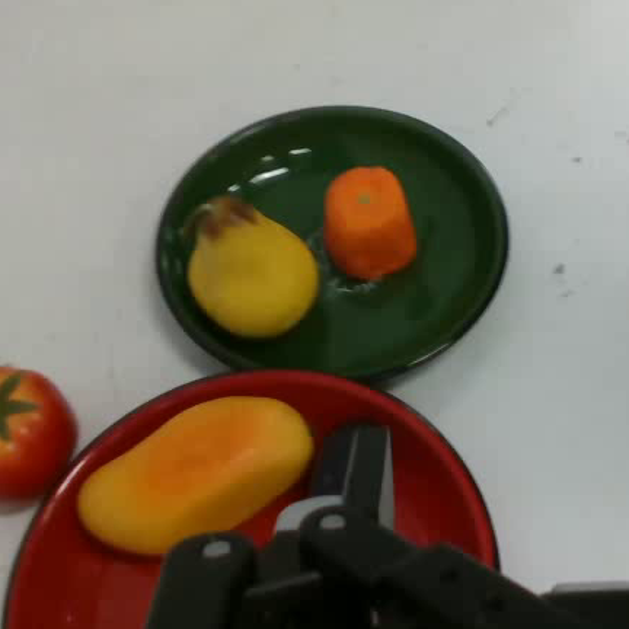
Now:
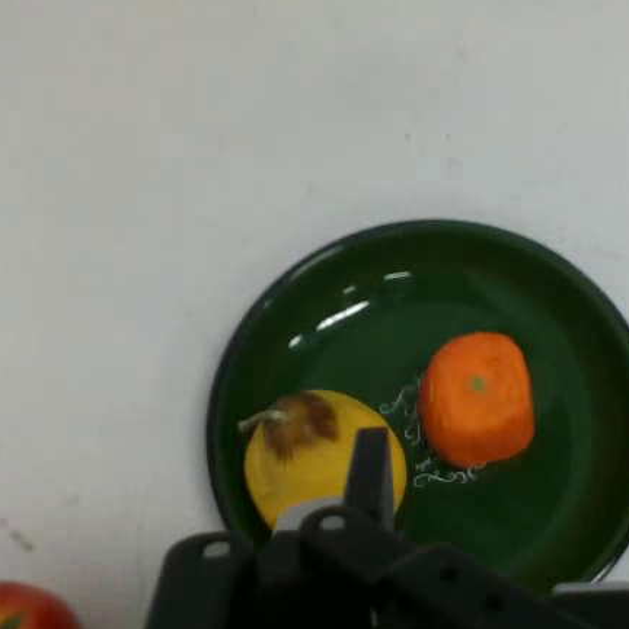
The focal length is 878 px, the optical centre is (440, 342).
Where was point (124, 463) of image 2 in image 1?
[92, 309]
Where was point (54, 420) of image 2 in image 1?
[32, 285]
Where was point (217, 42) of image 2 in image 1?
[143, 17]
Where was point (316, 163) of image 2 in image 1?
[230, 91]
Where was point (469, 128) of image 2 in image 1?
[349, 56]
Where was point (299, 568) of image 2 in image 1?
on the gripper
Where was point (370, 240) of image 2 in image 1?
[275, 126]
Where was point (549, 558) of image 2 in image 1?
[435, 328]
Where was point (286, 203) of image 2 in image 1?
[207, 120]
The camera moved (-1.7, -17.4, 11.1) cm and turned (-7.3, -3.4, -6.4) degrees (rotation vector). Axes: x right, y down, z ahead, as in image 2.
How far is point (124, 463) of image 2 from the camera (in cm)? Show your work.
In image 1: (92, 309)
Lens distortion: small
With the camera's turn undone = (92, 309) rotated by (7.3, 3.4, 6.4) degrees = (158, 162)
Shift in y = 162 - 463 = -301 px
Pixels from centre = 162 - 342 = -180 px
Depth = (focal length × move down - pixels from centre × move ahead) / shift = (878 × (-17.4) - (-180) × 11.1) / (-301) = (-15277.2 - (-1998)) / (-301) = -13279.2 / (-301) = 44.1 cm
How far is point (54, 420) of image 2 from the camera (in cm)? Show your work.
In image 1: (32, 285)
Lens distortion: small
With the camera's turn undone = (32, 285) rotated by (7.3, 3.4, 6.4) degrees = (101, 132)
Shift in y = 132 - 420 = -288 px
Pixels from centre = 132 - 342 = -210 px
Depth = (focal length × move down - pixels from centre × move ahead) / shift = (878 × (-17.4) - (-210) × 11.1) / (-288) = (-15277.2 - (-2331)) / (-288) = -12946.2 / (-288) = 45.0 cm
